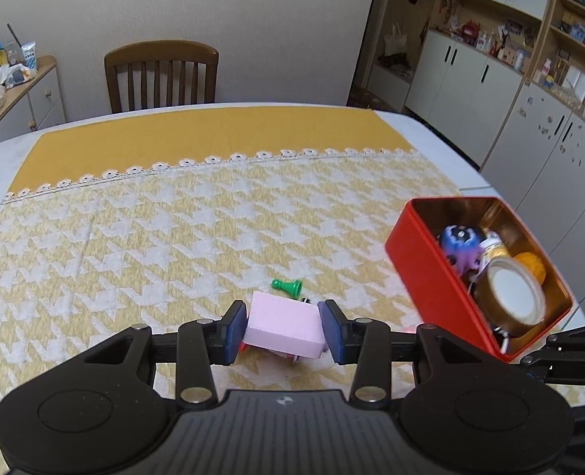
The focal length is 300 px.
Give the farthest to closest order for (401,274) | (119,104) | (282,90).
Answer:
(282,90), (119,104), (401,274)

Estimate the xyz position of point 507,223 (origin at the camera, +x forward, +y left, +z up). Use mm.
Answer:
(320, -286, 18)

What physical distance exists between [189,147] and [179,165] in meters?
0.05

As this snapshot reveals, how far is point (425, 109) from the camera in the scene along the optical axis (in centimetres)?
221.6

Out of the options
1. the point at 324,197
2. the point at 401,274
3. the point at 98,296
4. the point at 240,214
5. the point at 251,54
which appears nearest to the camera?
the point at 98,296

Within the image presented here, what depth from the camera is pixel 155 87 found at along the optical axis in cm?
92.7

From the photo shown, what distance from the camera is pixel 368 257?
30.3 centimetres

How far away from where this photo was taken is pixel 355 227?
1.084 feet

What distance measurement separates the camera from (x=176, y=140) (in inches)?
15.56

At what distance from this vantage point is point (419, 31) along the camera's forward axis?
212.9cm

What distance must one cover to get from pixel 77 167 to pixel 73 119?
2.929 feet

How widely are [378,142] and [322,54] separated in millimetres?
892

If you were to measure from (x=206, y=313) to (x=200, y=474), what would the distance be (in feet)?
0.67

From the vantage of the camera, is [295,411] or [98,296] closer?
[295,411]

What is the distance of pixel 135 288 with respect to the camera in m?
0.23

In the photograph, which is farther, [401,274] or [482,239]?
[482,239]

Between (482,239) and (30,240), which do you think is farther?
(482,239)

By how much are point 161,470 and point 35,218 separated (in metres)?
0.36

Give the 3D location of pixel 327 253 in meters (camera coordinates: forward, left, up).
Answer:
(0.297, -0.035, -0.016)

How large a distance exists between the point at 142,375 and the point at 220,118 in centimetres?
45.7

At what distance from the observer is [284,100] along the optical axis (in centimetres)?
123.3

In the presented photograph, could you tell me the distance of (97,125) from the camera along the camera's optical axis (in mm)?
404

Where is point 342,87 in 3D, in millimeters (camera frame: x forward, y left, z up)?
(1278, -241, 715)
